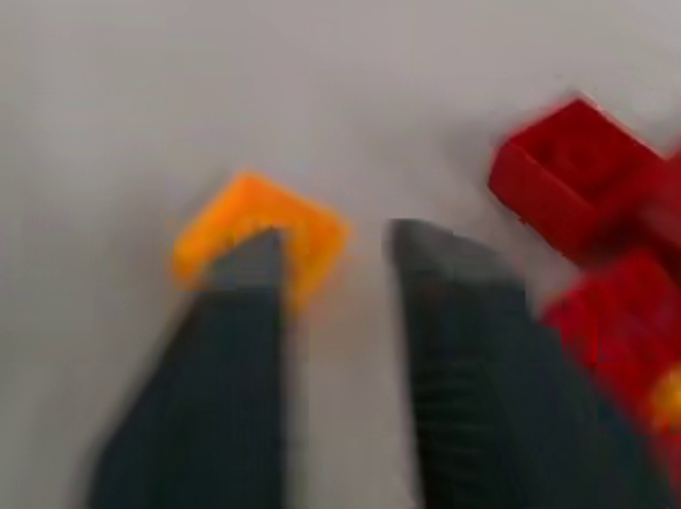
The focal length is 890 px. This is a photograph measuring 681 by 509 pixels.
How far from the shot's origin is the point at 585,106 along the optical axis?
22.4cm

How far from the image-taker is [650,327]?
19.2 cm

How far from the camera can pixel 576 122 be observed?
22.2 cm

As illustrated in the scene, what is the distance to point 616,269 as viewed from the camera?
0.654ft

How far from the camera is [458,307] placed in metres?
0.08
